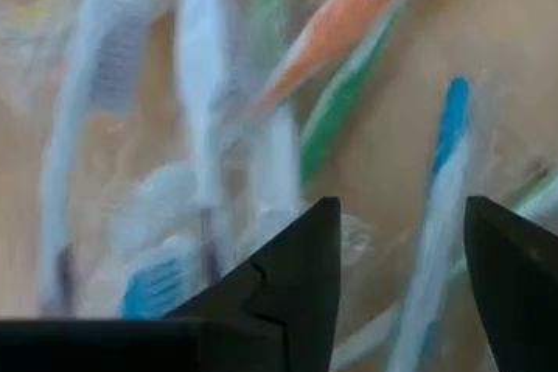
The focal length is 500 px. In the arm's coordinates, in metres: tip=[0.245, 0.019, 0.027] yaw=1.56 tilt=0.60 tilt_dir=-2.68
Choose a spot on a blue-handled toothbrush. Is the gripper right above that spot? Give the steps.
Blue-handled toothbrush: pixel (431, 221)
Where the gripper would land: (419, 214)
Error right in the image ~ 0.003 m
Error up in the image ~ -0.002 m
Image right, in the arm's axes = (cos(yaw), sin(yaw)) = (cos(1.56), sin(1.56)) = (0.011, 1.000)
Image up, in the arm's axes = (-sin(yaw), cos(yaw)) = (-1.000, 0.011)
Move = error right * image right + error up * image up = 0.003 * (0.011, 1.000) + (-0.002) * (-1.000, 0.011) = (0.002, 0.003) m
Goal = tip + move = (0.245, 0.019) + (0.002, 0.003) = (0.247, 0.022) m
Length of the move = sqrt(0.002**2 + 0.003**2) = 0.004 m
Lined up (within 0.02 m)? 0.004 < 0.02, so yes
